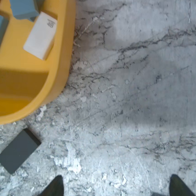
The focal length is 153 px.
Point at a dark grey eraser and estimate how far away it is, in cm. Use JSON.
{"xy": [18, 154], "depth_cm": 17.5}
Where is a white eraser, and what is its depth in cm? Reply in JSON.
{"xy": [41, 35], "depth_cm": 17.0}
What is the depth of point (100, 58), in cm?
18.3
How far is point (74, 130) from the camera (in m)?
0.18
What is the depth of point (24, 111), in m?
0.12
